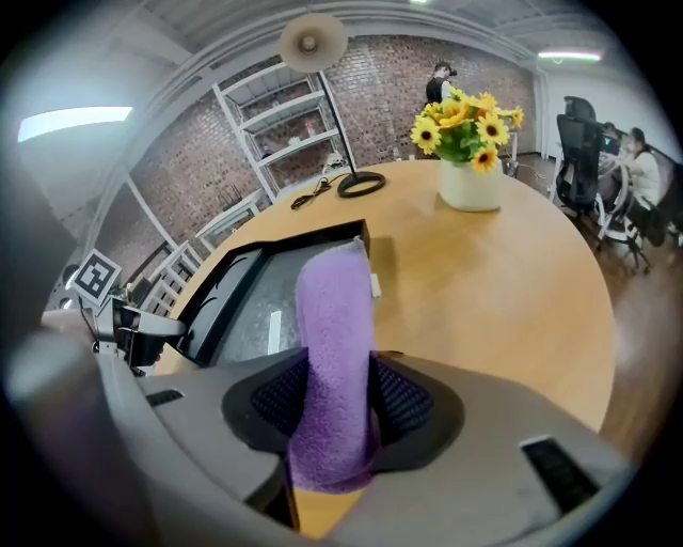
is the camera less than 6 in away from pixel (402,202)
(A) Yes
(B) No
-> B
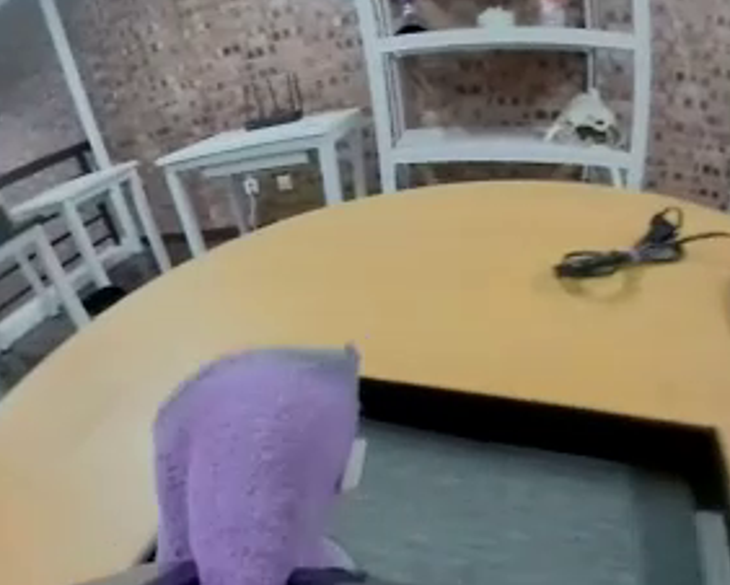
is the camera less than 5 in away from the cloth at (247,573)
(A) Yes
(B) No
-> A
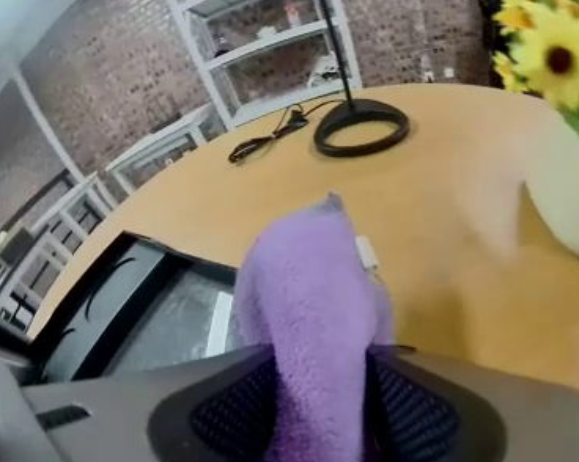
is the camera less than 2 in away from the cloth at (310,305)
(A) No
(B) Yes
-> A
